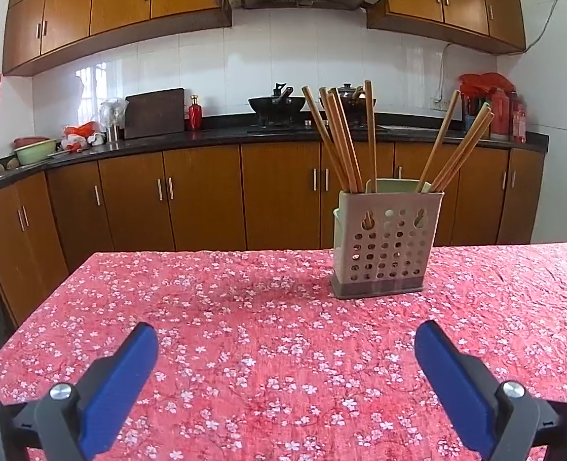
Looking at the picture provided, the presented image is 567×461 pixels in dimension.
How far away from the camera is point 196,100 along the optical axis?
5.975ft

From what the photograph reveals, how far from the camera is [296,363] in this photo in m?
0.29

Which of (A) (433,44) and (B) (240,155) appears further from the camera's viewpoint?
(A) (433,44)

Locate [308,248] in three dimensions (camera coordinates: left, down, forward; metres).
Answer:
(-0.130, 0.095, 1.629)

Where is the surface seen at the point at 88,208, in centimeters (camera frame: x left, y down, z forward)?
(107.8, -13.0, 147.9)

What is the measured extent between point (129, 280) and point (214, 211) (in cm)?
110.8

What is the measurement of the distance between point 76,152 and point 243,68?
3.868 ft

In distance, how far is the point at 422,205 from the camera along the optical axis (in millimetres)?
354

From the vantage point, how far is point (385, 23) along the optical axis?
157.7 cm

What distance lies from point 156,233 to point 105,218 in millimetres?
314

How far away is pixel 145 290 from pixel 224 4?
167.9cm

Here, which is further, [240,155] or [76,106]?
[76,106]

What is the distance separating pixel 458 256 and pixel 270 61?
5.789 ft

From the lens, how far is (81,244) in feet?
5.10

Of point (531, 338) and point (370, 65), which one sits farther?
point (370, 65)

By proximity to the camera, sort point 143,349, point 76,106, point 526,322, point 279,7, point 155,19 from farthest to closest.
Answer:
point 76,106, point 279,7, point 155,19, point 526,322, point 143,349

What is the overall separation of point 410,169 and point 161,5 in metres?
1.63

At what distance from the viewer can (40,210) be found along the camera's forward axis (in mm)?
1348

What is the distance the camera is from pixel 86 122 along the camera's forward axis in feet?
6.01

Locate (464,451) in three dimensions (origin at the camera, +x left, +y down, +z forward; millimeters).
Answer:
(-146, 176, 172)

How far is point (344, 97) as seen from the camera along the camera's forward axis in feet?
5.09

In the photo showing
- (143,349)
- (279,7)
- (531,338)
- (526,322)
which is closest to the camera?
(143,349)

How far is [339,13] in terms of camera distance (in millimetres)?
1687
